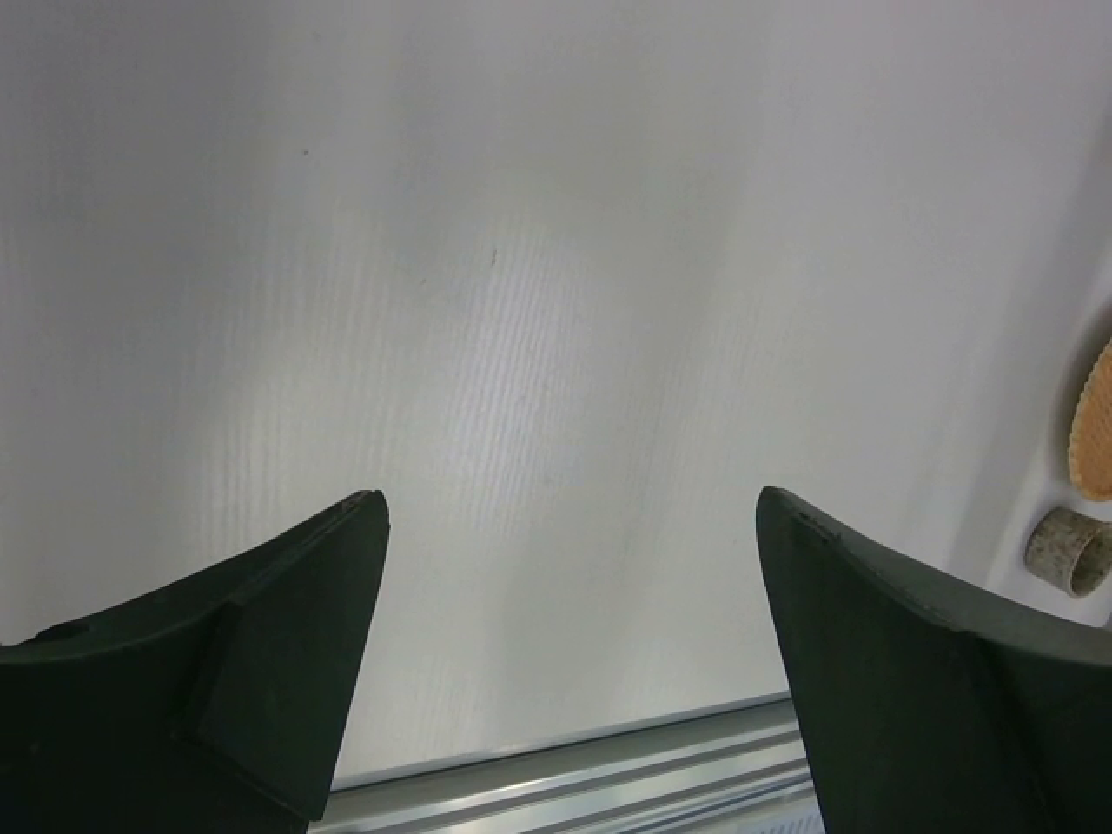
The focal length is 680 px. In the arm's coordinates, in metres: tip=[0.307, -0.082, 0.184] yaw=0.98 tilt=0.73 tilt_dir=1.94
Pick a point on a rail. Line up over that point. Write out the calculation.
Rail: pixel (574, 791)
Going straight down, the gripper lands at: (395, 363)
Gap right in the image ≈ 0.095 m
Gap up in the image ≈ -0.292 m
Image right, in the arm's axes = (cos(yaw), sin(yaw)) = (cos(0.98), sin(0.98)) = (0.557, 0.830)
Image up, in the arm's axes = (-sin(yaw), cos(yaw)) = (-0.830, 0.557)
Move = gap right × image right + gap up × image up = 0.095 × (0.557, 0.830) + (-0.292) × (-0.830, 0.557) = (0.295, -0.084) m
Target = tip + move = (0.307, -0.082) + (0.295, -0.084) = (0.602, -0.166) m
Length of the move = √(0.295² + (-0.084)²) = 0.307 m
Lined up before the move (within 0.02 m)? 0.307 ≥ 0.02, so no
